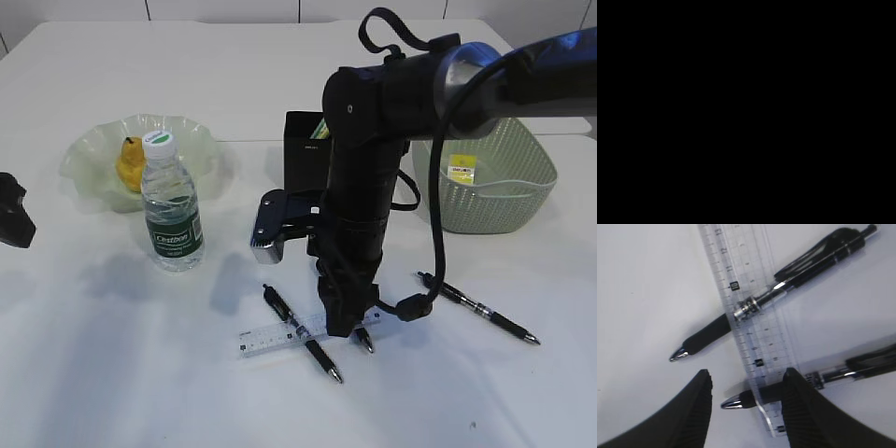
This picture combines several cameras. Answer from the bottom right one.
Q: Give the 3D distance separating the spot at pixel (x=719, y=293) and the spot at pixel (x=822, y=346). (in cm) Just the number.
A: 7.4
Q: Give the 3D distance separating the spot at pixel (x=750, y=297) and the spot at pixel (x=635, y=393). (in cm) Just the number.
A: 12.0
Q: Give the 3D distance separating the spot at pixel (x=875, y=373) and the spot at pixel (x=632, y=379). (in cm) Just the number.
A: 17.0
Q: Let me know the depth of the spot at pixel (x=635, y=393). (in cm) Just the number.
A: 18.0
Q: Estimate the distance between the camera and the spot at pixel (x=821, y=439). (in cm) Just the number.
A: 6.5
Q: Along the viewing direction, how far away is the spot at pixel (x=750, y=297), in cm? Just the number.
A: 14.0
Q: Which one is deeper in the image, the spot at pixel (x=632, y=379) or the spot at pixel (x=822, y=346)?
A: spot at pixel (x=632, y=379)
